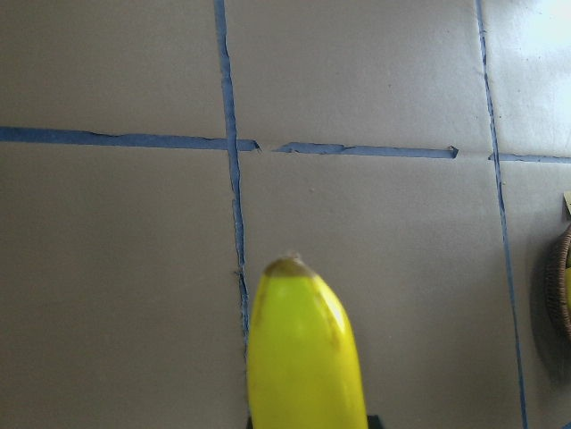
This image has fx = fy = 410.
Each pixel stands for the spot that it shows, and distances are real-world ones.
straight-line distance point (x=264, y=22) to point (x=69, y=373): 33.2 cm
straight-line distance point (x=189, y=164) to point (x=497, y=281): 43.1 cm
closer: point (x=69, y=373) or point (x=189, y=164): Point (x=69, y=373)
